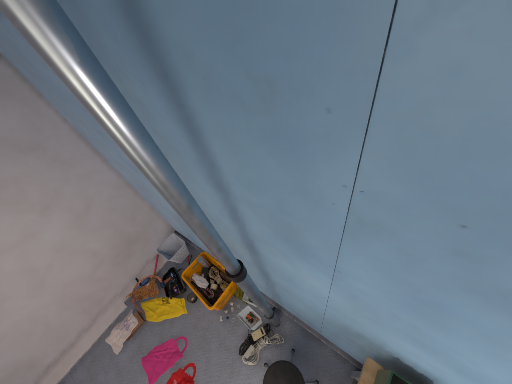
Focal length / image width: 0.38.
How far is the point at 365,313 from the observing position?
2.621 ft

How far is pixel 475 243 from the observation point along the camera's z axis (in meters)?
0.305

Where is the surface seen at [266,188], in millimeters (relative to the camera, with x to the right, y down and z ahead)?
(28, -9, 554)

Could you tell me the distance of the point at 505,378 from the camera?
530mm

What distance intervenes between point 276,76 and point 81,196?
7.652ft

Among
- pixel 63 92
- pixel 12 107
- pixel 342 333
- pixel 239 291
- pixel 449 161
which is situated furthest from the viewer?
pixel 239 291

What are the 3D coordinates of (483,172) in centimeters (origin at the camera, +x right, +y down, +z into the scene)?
(25.4, -2.2, 23.4)

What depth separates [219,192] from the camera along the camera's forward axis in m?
0.791

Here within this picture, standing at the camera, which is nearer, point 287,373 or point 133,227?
point 287,373

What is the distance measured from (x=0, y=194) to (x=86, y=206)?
1.792 feet

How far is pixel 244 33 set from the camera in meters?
0.283

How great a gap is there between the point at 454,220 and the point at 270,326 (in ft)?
7.250

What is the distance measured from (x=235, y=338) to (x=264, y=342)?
306 millimetres

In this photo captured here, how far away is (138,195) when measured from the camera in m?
2.386

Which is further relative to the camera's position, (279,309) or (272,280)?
(279,309)

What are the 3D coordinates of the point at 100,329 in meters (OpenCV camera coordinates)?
(-1.772, 1.567, 2.395)

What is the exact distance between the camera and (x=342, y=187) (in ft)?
1.258

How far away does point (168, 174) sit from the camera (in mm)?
482

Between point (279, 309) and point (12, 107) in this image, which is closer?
point (12, 107)

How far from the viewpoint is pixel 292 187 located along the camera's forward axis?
479 mm

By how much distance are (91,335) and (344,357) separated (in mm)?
2692

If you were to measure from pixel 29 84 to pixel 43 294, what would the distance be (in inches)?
72.12

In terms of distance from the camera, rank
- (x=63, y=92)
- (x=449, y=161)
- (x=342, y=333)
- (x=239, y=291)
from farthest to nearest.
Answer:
(x=239, y=291), (x=342, y=333), (x=63, y=92), (x=449, y=161)
